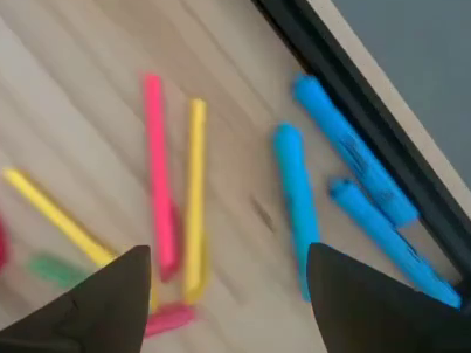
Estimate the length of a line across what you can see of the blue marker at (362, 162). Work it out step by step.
True size: about 12.1 cm
Endpoints: (297, 78), (408, 222)
Size in the image = sqrt((408 - 297)^2 + (222 - 78)^2) = 182 px
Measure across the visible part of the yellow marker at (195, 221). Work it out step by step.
True size: about 13.7 cm
Endpoints: (195, 98), (195, 300)
Size in the image = 300 - 98 = 202 px
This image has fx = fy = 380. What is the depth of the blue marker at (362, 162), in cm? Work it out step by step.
Distance from the camera = focal length * true size / size in the image = 380 * 12.1 / 182 = 25.3 cm
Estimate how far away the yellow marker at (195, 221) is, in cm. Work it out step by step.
Distance from the camera = focal length * true size / size in the image = 380 * 13.7 / 202 = 25.8 cm
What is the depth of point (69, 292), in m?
0.073
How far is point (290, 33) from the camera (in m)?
0.243
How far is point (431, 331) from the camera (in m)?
0.061
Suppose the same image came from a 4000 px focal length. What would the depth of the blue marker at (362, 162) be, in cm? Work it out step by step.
Distance from the camera = focal length * true size / size in the image = 4000 * 12.1 / 182 = 265.9 cm
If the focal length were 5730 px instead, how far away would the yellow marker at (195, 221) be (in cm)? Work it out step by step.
Distance from the camera = focal length * true size / size in the image = 5730 * 13.7 / 202 = 388.6 cm
